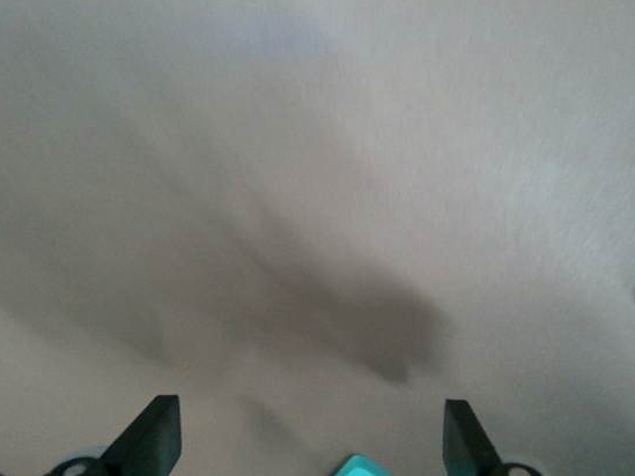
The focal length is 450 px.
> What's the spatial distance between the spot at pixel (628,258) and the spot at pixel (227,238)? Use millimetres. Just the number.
149
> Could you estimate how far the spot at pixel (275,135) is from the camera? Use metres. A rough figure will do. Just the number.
0.16
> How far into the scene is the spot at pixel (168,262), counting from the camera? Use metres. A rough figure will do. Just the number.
0.18
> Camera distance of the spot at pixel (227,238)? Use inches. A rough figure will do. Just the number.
7
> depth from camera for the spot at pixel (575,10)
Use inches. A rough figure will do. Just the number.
6
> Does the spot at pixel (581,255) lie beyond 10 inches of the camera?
No
